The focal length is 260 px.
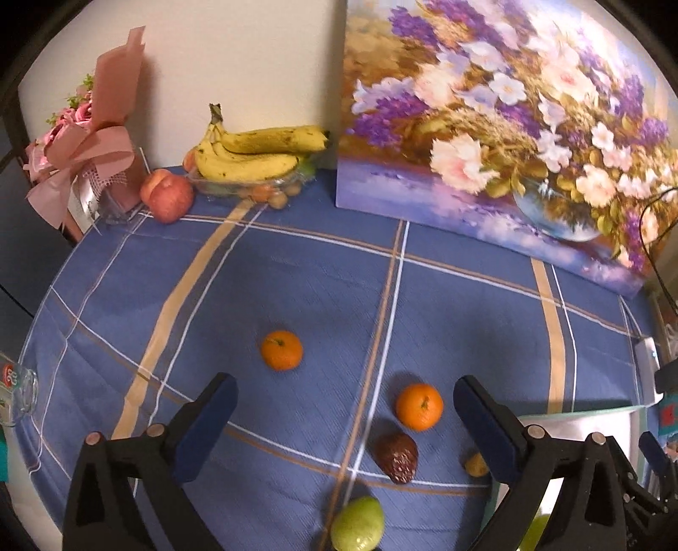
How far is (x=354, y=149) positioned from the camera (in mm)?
277

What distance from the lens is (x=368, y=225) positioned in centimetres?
32.0

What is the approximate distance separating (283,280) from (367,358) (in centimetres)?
12.0

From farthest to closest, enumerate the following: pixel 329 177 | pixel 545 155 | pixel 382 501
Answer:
pixel 329 177, pixel 545 155, pixel 382 501

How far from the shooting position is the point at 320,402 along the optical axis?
208 millimetres

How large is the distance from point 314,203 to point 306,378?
0.780 feet

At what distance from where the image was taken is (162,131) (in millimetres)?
347

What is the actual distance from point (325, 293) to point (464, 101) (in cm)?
26.4

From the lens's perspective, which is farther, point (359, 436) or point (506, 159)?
point (506, 159)

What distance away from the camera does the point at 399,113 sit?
232 mm

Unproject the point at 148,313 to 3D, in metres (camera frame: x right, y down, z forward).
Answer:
(-0.233, 0.018, 0.247)

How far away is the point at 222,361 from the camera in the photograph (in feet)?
0.733

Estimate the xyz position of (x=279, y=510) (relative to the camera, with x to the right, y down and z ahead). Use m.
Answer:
(-0.052, 0.174, 0.156)

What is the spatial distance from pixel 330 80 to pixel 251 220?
0.229m

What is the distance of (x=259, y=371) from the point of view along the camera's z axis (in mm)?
221

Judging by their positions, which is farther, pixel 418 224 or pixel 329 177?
pixel 329 177

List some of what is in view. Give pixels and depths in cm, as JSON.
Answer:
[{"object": "floral painting", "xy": [509, 126], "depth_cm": 20.0}, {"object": "blue plaid tablecloth", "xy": [297, 275], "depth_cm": 27.5}, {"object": "dark brown scaly fruit", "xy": [398, 457], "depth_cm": 16.3}]

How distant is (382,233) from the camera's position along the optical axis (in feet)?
1.025
